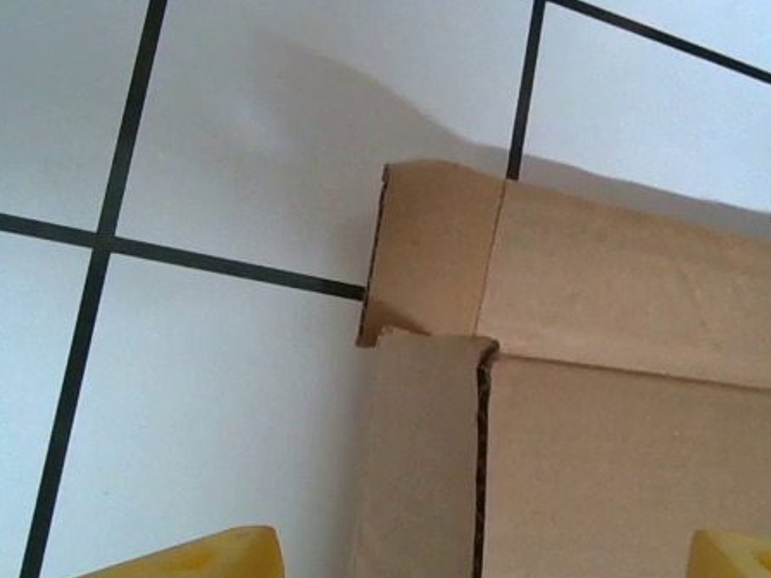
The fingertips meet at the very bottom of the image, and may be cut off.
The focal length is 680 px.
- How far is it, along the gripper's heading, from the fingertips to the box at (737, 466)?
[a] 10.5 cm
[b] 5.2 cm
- a
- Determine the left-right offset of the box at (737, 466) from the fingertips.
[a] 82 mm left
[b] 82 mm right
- b
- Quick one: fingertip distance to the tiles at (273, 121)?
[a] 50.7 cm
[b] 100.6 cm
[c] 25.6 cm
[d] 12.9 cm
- d
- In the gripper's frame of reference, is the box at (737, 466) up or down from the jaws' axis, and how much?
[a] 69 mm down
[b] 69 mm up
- a
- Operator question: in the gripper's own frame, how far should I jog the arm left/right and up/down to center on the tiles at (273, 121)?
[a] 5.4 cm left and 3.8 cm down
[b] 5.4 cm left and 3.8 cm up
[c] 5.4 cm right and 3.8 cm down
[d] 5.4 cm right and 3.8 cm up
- b
